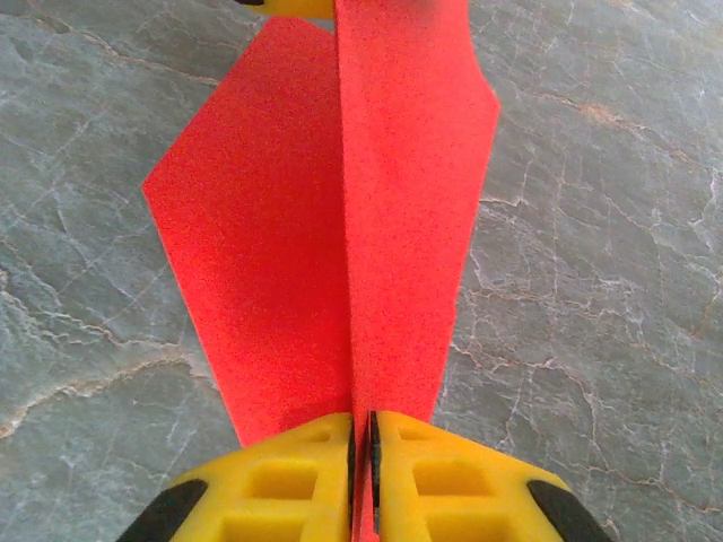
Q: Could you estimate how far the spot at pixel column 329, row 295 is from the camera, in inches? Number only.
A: 4.8
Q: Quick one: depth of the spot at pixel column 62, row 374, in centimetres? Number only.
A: 9.9
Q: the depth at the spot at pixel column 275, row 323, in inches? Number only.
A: 4.6
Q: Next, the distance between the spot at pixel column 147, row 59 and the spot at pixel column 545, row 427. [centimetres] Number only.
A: 16.8
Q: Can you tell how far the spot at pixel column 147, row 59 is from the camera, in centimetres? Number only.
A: 14.3
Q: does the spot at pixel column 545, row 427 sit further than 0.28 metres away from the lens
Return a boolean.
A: false
